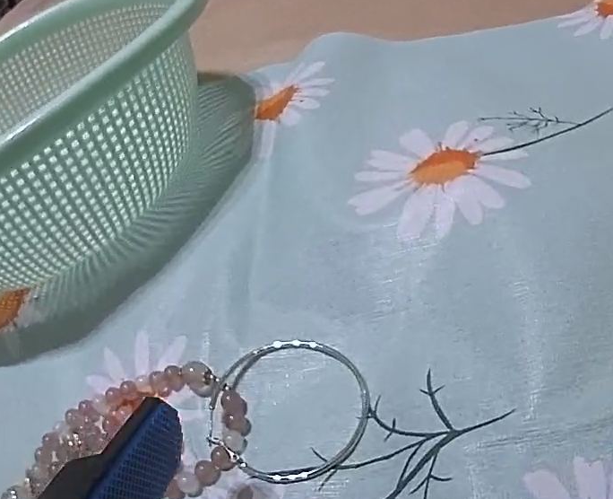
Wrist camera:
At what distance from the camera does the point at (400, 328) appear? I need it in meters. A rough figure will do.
About 0.15m.
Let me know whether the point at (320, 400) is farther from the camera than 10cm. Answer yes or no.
Yes.
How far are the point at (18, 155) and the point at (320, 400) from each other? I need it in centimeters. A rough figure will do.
Somewhere around 12cm.
